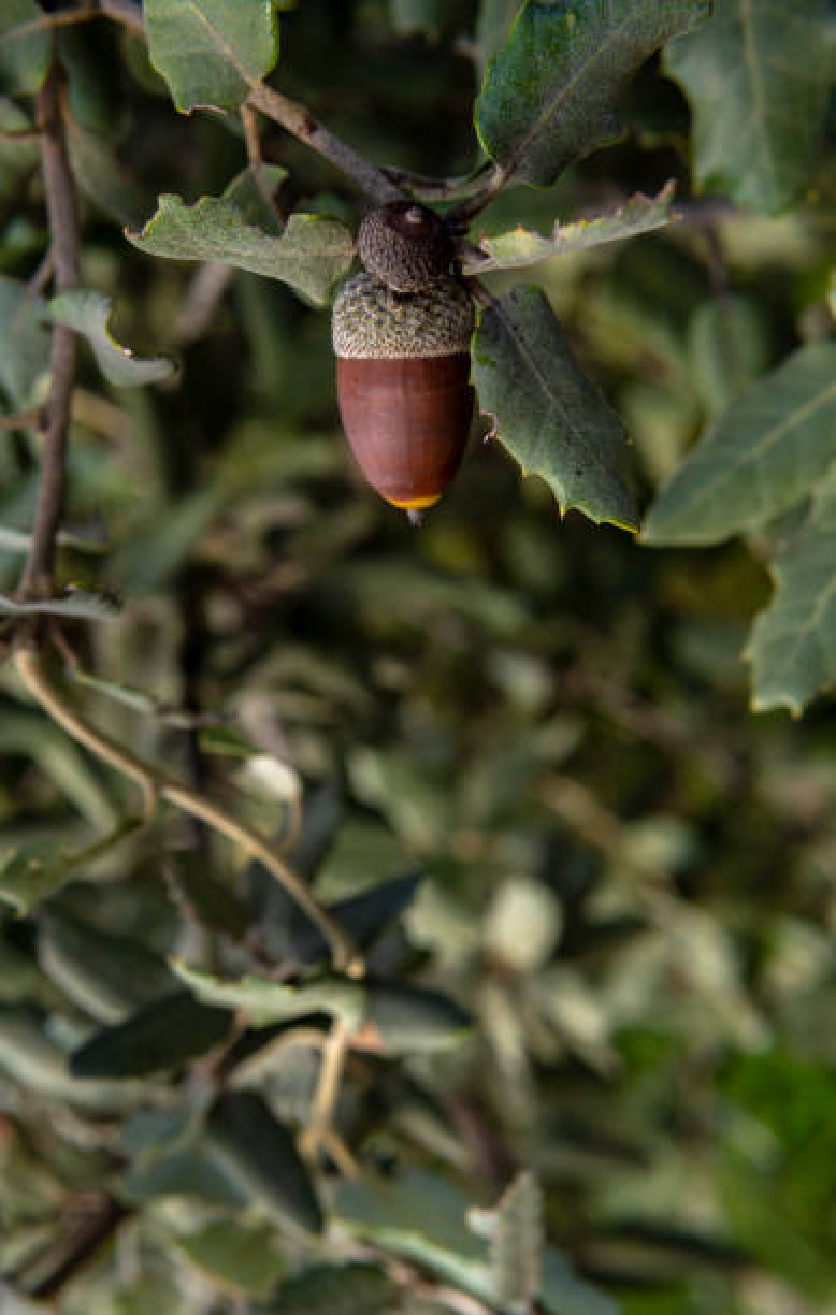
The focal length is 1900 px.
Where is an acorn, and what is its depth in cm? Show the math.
Position in the image: (405, 357)
Opposite edges: (400, 203), (413, 521)
Apparent span = √((413 - 400)² + (521 - 203)²) = 318 px
Real span ≈ 3.6 cm
Distance = focal length · real span / apparent span = 1900 · 3.6 / 318 = 21.5 cm
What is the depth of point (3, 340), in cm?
27.8
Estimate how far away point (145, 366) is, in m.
0.227
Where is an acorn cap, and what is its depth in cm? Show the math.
Position in the image: (400, 321)
Opposite edges: (334, 321), (471, 319)
Apparent span = √((471 - 334)² + (321 - 319)²) = 137 px
Real span ≈ 1.5 cm
Distance = focal length · real span / apparent span = 1900 · 1.5 / 137 = 20.8 cm
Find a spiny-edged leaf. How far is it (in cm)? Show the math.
Position in the image: (549, 407)
Opposite edges: (493, 301), (624, 527)
Apparent span = √((624 - 493)² + (527 - 301)²) = 261 px
Real span ≈ 2.9 cm
Distance = focal length · real span / apparent span = 1900 · 2.9 / 261 = 21.1 cm
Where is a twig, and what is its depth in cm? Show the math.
Position in the image: (59, 338)
Opposite edges: (46, 591), (59, 67)
Apparent span = √((59 - 46)² + (591 - 67)²) = 524 px
Real span ≈ 6.8 cm
Distance = focal length · real span / apparent span = 1900 · 6.8 / 524 = 24.7 cm
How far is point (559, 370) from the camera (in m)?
0.213
